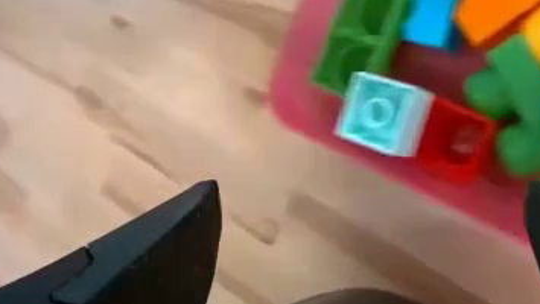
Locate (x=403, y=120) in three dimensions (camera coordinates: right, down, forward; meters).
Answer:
(0.059, -0.014, 0.212)

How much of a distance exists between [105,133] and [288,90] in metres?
0.169

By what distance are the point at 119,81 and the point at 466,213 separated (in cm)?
27.9

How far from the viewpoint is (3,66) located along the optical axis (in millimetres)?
485

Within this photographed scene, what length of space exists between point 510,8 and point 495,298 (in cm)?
14.8

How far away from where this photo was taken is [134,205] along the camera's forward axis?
1.290ft

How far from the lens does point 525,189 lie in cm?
23.9

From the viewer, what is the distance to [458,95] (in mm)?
253

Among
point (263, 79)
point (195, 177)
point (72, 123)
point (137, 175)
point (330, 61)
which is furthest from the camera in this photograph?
point (72, 123)

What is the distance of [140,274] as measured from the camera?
0.243ft

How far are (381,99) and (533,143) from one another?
0.236ft

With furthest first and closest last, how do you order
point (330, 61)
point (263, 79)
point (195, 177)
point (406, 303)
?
point (195, 177) > point (263, 79) > point (330, 61) > point (406, 303)

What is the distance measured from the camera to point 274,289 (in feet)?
1.064

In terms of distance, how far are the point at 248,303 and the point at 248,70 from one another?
154 millimetres

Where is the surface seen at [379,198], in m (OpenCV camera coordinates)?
(0.064, 0.027, 0.284)

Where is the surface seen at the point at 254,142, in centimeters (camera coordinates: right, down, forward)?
(-0.9, -0.7, 33.2)

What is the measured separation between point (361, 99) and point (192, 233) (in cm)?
15.5

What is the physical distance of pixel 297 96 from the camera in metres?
0.314

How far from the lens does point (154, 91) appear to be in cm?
38.1

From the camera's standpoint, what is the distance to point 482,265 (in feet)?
0.826

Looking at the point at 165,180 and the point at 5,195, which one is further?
the point at 5,195

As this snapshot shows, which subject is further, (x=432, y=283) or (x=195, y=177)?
(x=195, y=177)

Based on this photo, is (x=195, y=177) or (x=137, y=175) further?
(x=137, y=175)
